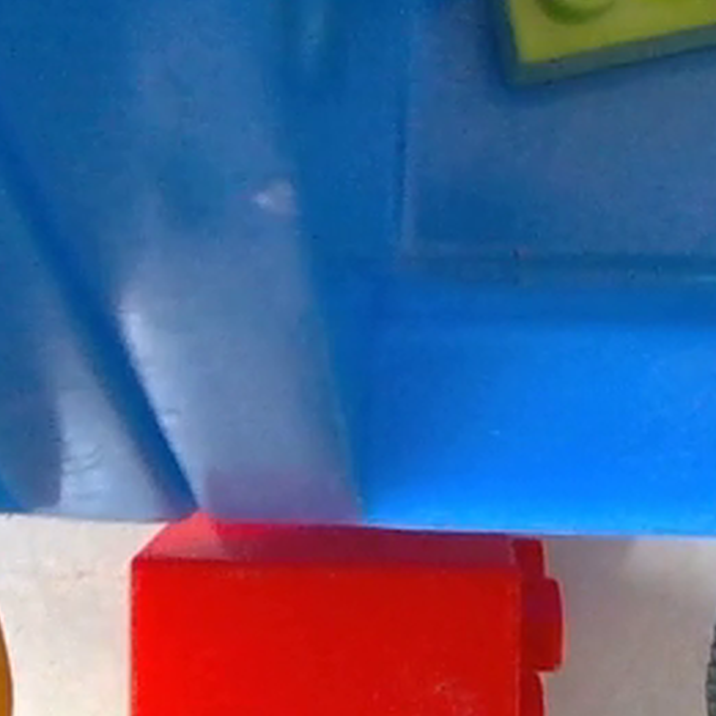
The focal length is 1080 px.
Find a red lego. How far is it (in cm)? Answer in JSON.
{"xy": [336, 681], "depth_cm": 10.4}
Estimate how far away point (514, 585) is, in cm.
10.4
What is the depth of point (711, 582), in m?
0.133
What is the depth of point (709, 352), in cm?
7.9
